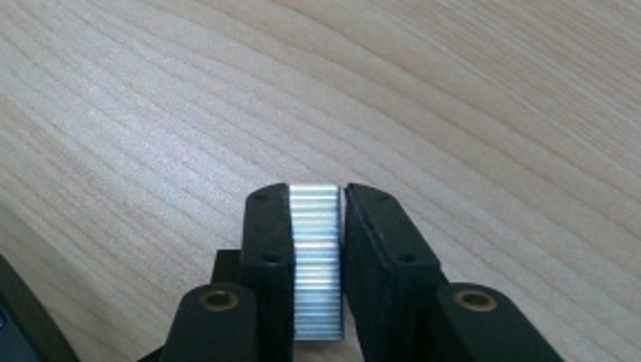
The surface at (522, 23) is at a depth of 5.7 inches.
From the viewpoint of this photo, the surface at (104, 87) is 5.0 inches away.
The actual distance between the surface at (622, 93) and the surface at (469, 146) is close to 1.8 inches.
